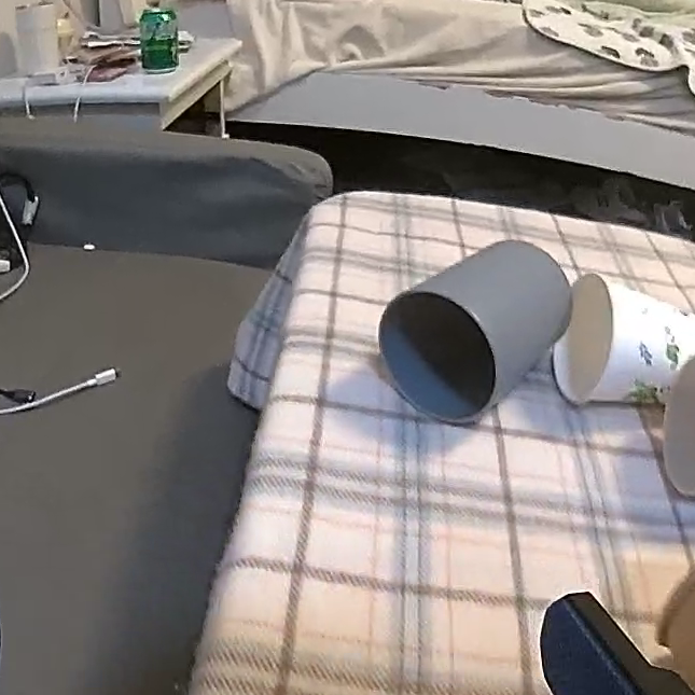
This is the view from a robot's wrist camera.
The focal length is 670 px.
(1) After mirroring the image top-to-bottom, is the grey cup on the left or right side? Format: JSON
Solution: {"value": "right"}
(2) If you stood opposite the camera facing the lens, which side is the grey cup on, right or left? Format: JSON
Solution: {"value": "left"}
